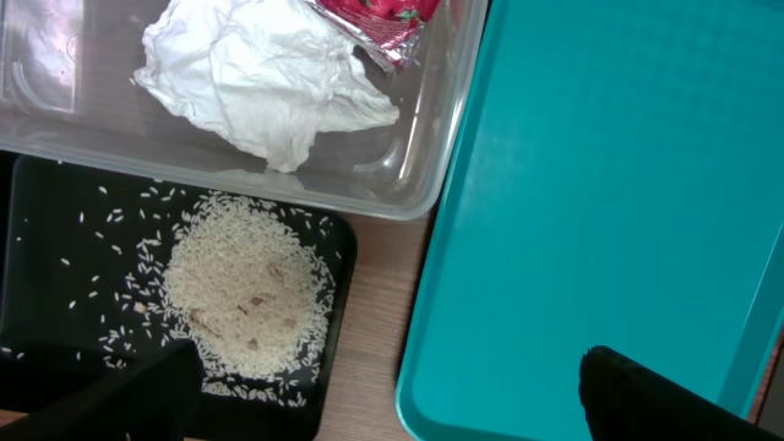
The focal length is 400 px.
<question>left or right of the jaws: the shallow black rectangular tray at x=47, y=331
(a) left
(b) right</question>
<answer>a</answer>
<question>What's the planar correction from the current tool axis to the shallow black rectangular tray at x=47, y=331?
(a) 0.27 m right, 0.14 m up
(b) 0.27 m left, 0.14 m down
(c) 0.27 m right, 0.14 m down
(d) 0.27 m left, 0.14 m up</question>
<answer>b</answer>
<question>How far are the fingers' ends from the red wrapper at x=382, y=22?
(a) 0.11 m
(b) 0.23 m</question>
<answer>b</answer>
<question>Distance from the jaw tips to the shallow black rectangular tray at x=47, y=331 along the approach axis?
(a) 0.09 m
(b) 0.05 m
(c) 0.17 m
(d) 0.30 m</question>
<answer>c</answer>
